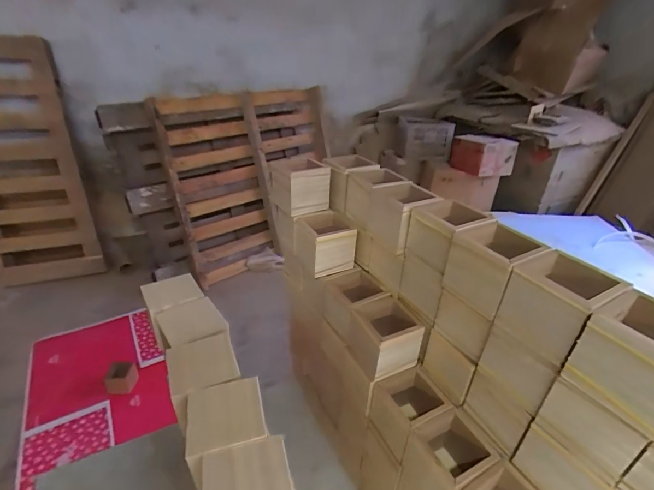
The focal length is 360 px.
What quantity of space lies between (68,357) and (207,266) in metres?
0.833

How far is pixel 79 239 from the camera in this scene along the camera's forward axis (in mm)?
2227

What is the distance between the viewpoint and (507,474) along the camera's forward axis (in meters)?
0.487

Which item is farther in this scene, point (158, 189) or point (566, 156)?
point (566, 156)

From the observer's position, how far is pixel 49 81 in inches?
72.54

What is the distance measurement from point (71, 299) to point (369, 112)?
2.044m

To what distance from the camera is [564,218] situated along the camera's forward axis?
230.8 cm

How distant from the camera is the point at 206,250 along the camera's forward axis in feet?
7.196

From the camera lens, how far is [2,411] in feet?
4.961

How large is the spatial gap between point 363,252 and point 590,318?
1.357 feet

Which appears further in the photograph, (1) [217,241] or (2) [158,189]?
(1) [217,241]

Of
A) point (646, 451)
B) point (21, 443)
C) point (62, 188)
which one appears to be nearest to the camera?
point (646, 451)

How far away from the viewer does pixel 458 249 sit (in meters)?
0.494

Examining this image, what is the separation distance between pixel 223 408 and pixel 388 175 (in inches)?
19.96

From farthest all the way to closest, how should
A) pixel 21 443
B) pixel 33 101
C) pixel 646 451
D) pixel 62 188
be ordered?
pixel 62 188 → pixel 33 101 → pixel 21 443 → pixel 646 451

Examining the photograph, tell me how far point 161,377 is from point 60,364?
555mm

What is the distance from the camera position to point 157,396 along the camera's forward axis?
5.068 feet

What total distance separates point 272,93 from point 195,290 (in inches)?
63.37

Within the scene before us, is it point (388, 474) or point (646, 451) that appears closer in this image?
point (646, 451)

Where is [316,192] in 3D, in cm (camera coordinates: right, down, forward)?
(-2.1, -10.7, 72.9)

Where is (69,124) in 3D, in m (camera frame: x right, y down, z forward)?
(-1.485, -0.699, 2.071)

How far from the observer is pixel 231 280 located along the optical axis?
2241 mm

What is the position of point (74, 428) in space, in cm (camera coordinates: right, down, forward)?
(-99.6, 72.3, 141.6)
